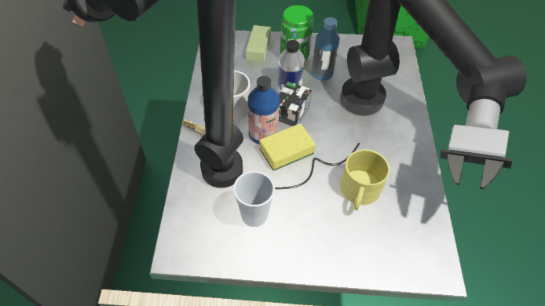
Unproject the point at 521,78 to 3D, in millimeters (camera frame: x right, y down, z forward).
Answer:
(460, -137, 852)

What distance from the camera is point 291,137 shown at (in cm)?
99.3

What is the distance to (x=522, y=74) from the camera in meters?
0.850

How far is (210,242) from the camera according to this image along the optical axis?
87.8 centimetres

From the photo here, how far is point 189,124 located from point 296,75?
0.279 m

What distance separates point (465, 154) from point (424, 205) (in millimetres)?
189

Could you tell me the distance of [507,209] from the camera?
1747 millimetres

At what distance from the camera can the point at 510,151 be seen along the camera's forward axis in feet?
6.260

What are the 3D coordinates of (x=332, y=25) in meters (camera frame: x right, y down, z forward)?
(0.137, -0.293, 1.028)

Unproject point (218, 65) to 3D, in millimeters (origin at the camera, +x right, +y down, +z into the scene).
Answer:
(-83, -135, 676)

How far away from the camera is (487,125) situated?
2.629 feet

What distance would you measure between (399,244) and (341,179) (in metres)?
0.175

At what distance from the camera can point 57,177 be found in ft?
3.526

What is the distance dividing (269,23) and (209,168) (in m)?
1.615

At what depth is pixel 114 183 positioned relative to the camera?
4.832 ft

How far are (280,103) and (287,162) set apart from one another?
141 millimetres

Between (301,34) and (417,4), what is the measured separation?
1.083 feet

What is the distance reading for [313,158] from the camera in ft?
3.284
